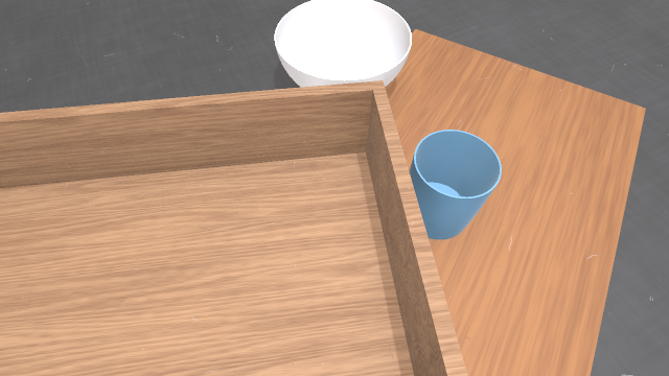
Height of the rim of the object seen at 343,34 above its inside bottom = 52 millimeters
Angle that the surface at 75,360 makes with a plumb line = 90°
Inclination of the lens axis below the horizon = 57°
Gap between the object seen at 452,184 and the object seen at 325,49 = 80 millimeters
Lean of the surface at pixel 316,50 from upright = 43°
